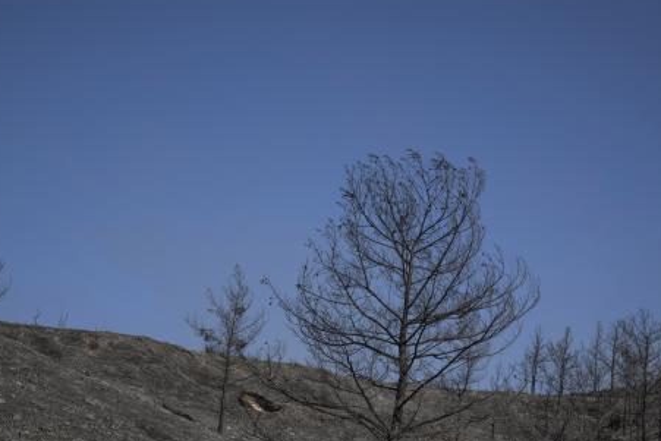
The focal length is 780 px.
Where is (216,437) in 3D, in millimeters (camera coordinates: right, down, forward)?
(-3542, 6807, 24063)

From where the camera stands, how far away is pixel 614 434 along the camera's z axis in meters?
36.8

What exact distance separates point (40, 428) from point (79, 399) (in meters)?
4.16

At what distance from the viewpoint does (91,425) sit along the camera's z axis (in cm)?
1890

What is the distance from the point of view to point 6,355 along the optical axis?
23298 mm

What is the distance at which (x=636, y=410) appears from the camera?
38891 millimetres

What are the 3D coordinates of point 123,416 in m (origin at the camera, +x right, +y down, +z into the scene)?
(-5.69, 5.49, 21.66)

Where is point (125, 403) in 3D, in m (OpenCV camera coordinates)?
(-6.12, 5.55, 23.50)

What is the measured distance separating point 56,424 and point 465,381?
12340 mm

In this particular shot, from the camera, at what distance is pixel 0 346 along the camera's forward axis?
24.4 m

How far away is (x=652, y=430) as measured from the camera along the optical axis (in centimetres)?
3578

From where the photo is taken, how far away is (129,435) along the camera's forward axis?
19429mm

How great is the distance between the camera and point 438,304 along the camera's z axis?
30.3ft

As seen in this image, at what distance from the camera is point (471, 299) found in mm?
9209
